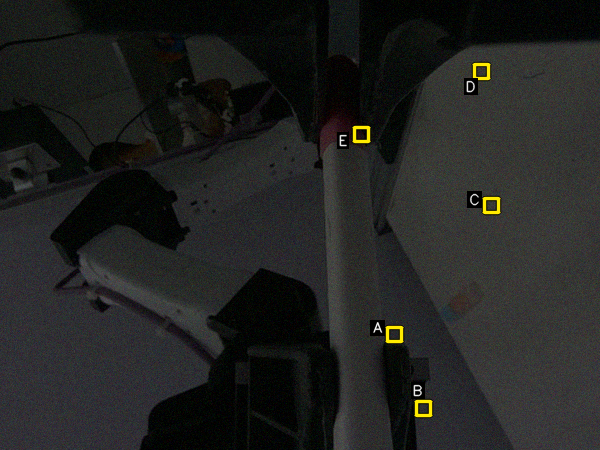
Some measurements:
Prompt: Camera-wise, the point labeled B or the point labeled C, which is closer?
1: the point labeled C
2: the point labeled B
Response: 1

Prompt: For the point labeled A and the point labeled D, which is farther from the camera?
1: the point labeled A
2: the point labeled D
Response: 1

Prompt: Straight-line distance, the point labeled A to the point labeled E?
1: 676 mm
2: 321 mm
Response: 1

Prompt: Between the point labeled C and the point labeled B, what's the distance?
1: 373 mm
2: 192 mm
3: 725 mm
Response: 1

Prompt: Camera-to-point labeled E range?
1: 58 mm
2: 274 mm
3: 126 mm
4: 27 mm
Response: 3

